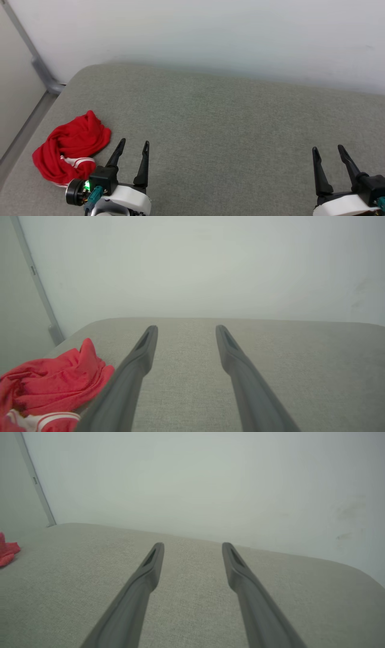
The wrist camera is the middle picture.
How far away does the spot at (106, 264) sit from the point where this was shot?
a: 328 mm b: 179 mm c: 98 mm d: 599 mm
d

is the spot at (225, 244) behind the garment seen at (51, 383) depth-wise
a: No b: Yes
b

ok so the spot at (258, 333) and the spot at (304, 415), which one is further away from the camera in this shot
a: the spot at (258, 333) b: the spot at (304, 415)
a

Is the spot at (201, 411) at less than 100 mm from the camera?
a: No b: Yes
a

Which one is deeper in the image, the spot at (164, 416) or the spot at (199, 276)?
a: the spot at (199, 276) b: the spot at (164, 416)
a

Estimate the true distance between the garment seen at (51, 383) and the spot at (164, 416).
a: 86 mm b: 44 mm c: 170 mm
c

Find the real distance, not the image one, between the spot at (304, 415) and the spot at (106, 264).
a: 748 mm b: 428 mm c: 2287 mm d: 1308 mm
a

